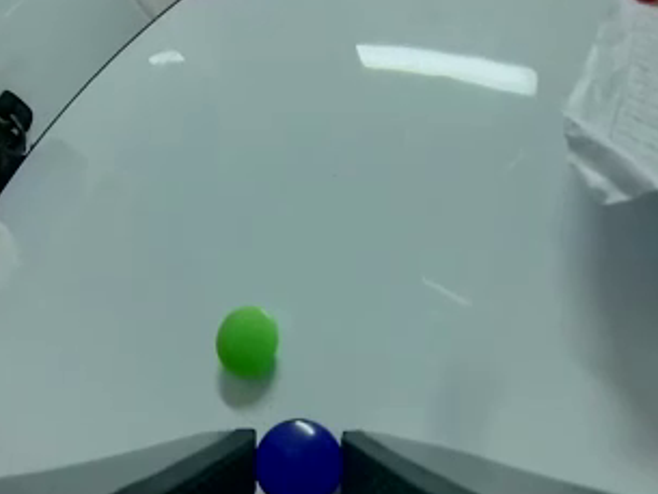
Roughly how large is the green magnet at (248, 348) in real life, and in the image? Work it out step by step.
Physical size ≈ 3.0 cm
Edges: (248, 307), (248, 380)
Apparent size = 380 - 307 = 73 px
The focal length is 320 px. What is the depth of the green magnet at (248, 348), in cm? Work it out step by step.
Distance from the camera = focal length · physical size / apparent size = 320 · 3.0 / 73 = 13.2 cm
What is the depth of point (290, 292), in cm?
14.3
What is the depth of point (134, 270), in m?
0.20
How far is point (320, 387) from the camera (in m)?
0.12
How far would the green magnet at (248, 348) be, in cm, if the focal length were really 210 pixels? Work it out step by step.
Distance from the camera = focal length · physical size / apparent size = 210 · 3.0 / 73 = 8.6 cm
